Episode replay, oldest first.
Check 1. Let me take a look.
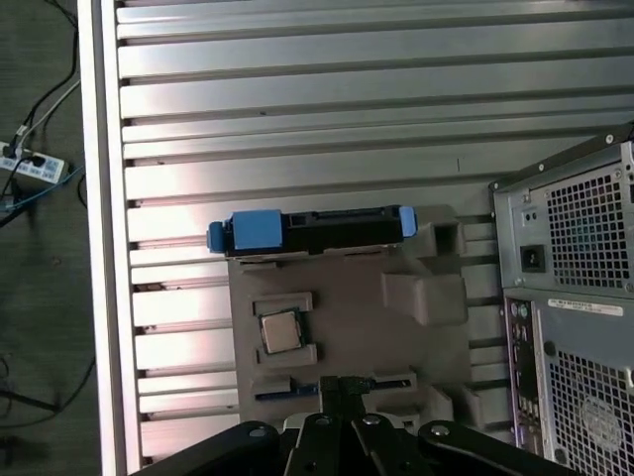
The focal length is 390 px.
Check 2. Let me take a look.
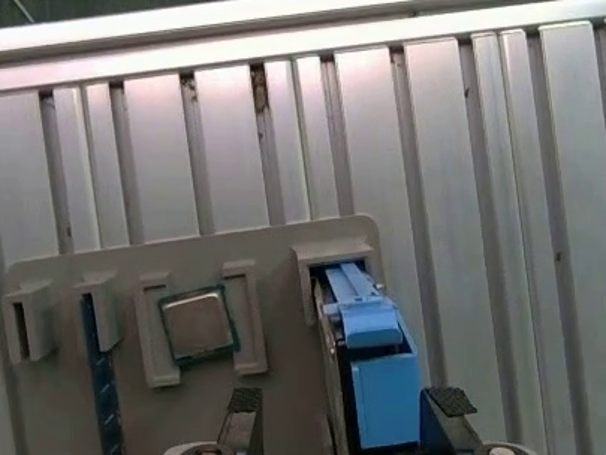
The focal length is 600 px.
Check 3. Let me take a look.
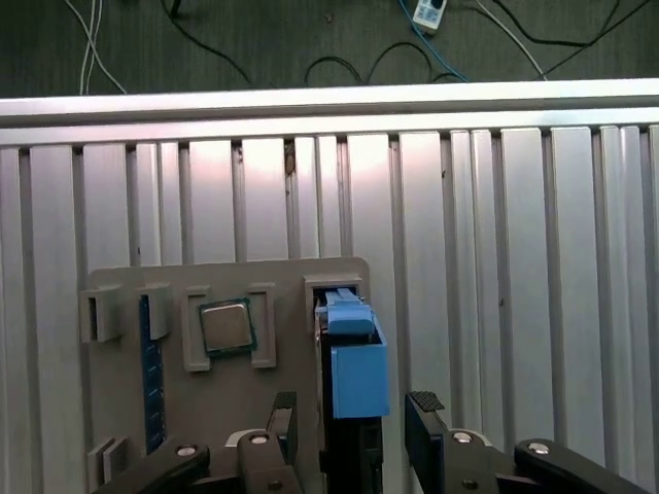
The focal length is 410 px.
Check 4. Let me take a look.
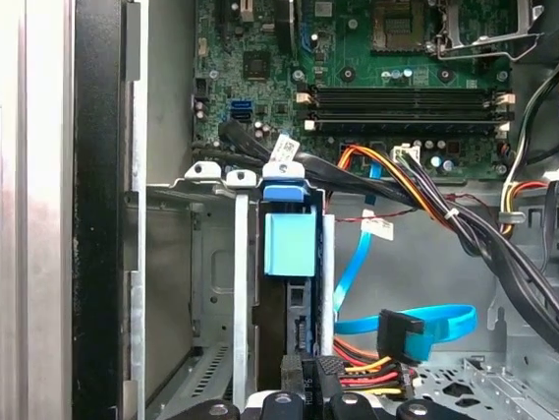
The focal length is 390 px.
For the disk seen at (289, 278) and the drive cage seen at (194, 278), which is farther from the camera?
the drive cage
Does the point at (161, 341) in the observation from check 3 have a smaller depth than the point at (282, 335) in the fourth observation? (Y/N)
N
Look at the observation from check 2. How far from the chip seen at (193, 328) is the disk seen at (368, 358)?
0.159 metres
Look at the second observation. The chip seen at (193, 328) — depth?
0.320 metres
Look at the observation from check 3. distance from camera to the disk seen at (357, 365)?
0.150 metres
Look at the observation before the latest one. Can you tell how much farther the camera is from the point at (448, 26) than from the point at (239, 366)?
0.878 metres
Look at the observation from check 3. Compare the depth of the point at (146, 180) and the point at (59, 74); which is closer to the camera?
the point at (146, 180)
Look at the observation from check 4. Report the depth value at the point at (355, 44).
0.306 metres
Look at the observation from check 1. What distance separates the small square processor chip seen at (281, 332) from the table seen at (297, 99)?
0.223 metres
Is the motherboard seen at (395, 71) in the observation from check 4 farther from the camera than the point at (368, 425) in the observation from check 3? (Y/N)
Y
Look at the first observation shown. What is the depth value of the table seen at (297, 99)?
0.384 metres
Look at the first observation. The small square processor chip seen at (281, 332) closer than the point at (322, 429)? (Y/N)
N
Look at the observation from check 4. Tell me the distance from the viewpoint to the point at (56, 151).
0.336 metres
